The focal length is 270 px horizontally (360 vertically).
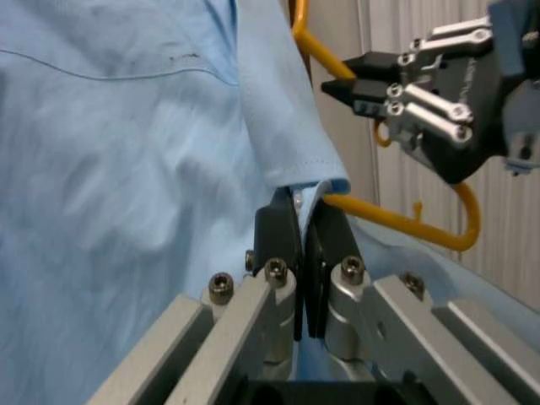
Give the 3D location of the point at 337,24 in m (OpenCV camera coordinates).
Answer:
(0.286, -0.544, 1.099)

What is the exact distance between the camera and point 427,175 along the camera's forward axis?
3.424ft

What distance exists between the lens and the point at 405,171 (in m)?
1.11

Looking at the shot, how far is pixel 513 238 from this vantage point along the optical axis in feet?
2.89

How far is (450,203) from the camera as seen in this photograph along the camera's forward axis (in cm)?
100.1

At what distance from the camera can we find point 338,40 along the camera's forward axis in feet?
3.64

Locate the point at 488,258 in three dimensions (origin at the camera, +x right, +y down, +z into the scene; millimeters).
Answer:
(775, 145, 948)

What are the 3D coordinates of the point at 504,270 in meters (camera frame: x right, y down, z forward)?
(0.807, 0.170, 0.917)

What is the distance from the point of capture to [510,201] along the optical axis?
0.86 m

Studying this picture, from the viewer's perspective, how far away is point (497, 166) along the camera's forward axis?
0.87 meters

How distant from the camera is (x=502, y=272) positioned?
0.93 m

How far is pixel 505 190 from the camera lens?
33.98 inches

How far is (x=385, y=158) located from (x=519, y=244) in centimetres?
49.3
